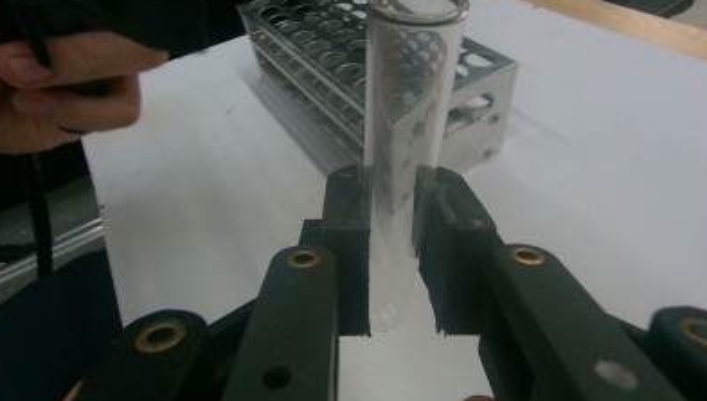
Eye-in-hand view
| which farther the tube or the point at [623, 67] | the point at [623, 67] |
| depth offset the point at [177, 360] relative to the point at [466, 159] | -219 mm |
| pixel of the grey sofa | can't see any grey sofa |
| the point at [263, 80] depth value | 405 mm |
